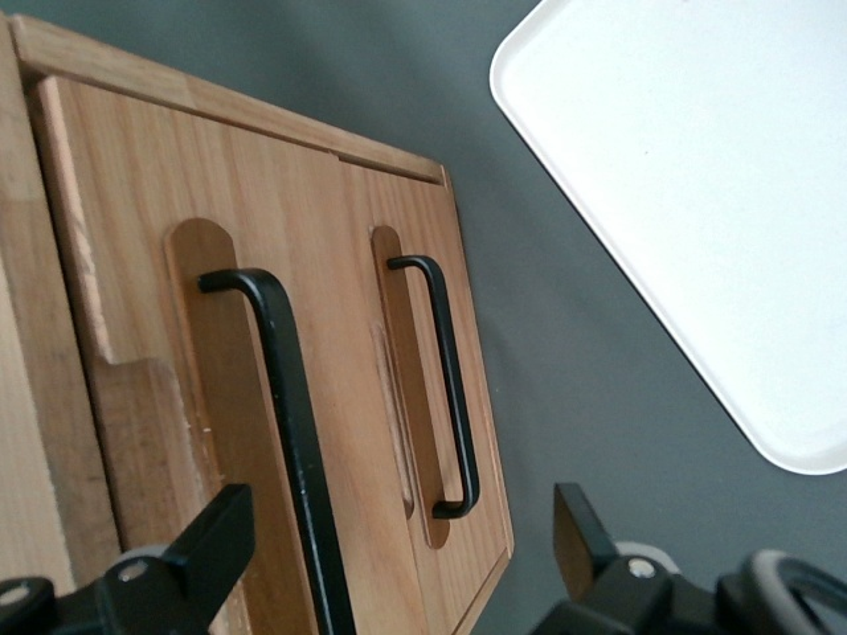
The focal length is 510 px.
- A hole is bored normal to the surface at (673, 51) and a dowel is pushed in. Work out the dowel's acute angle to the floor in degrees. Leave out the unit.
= 90
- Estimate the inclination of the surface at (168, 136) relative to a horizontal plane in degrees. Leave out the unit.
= 87
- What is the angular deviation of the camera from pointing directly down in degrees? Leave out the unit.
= 28
